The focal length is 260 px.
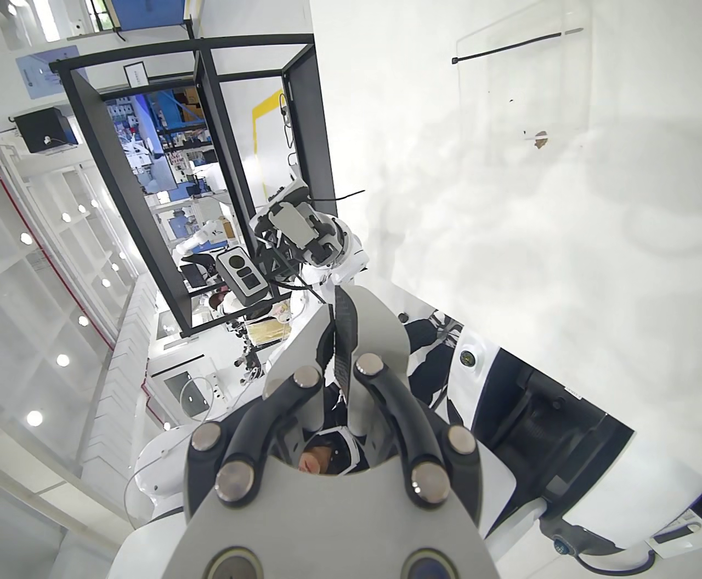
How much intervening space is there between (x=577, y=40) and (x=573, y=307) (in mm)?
228

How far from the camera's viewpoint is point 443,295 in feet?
1.354

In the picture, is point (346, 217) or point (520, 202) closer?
point (520, 202)

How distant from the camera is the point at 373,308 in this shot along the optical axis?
0.102 m

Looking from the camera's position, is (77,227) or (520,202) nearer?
(520,202)

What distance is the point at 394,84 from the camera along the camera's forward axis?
34.2 cm

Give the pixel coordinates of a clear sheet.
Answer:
(548, 92)

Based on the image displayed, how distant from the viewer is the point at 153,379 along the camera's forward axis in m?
4.196

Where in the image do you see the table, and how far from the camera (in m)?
(494, 247), 0.304 m

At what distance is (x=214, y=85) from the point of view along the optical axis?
69.4 cm

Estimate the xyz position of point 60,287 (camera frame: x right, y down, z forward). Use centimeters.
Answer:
(-380.7, -4.2, 347.1)

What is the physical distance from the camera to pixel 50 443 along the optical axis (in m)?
2.451

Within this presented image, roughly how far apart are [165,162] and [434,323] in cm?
356.1

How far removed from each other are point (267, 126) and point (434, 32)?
7.514ft

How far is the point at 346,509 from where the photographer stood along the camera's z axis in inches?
2.07

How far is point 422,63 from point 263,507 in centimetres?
41.1

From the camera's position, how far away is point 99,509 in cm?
239.9

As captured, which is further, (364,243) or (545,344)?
(364,243)

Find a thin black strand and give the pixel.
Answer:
[354, 194]

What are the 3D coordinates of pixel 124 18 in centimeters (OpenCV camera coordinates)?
(-234.3, -301.0, 253.2)
